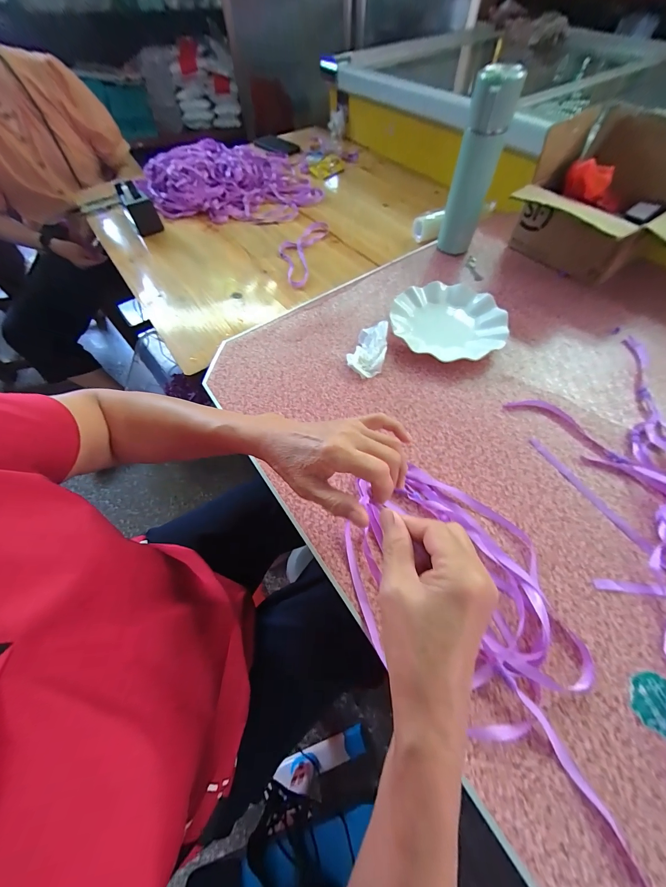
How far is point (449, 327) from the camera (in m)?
0.502
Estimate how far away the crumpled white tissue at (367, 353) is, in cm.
48.8
